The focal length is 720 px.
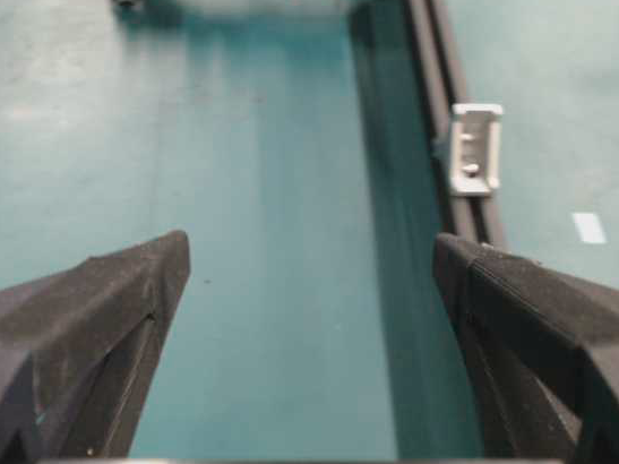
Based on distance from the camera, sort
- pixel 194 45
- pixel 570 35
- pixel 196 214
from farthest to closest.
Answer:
1. pixel 570 35
2. pixel 194 45
3. pixel 196 214

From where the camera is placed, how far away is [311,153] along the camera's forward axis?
0.360 meters

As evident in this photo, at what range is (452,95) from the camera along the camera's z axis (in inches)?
13.67

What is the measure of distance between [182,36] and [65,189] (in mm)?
126

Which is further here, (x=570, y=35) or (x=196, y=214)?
(x=570, y=35)

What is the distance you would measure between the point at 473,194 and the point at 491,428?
0.594ft

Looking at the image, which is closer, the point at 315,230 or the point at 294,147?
the point at 315,230

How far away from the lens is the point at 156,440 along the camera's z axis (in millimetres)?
265

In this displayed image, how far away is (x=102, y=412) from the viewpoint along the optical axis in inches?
5.01

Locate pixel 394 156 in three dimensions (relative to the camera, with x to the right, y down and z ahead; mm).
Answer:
(43, -38, 364)

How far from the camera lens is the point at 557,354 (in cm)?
10.5

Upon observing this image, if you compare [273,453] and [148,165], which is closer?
[273,453]

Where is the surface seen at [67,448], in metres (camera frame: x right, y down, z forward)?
(-0.041, 0.037, 0.122)

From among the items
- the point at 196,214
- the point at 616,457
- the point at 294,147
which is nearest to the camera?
the point at 616,457

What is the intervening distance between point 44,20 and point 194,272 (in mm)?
195

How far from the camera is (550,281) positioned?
0.124 meters

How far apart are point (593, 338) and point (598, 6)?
42.5cm

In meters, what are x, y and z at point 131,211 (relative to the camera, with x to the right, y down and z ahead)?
(-0.081, -0.010, 0.328)

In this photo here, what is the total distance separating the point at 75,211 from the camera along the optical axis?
12.78 inches

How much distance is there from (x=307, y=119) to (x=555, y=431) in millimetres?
268

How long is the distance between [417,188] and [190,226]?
0.111 metres

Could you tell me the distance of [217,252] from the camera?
318 millimetres

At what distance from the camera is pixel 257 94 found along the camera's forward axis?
38.3 centimetres
